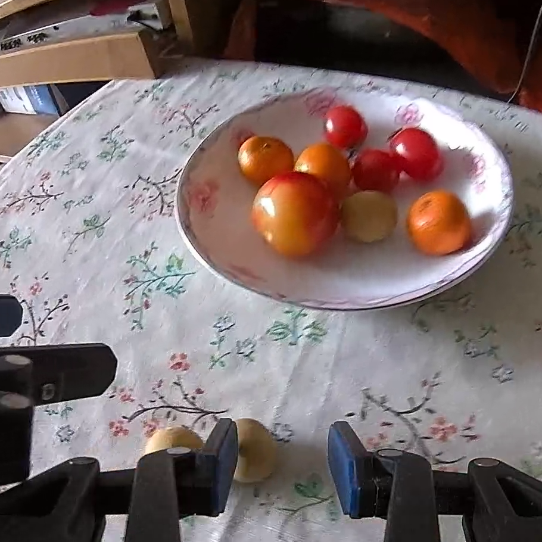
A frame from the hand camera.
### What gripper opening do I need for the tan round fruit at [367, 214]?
3.0 centimeters

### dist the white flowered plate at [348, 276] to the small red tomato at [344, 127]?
10.6 centimeters

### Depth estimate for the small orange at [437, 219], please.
19.7 centimeters

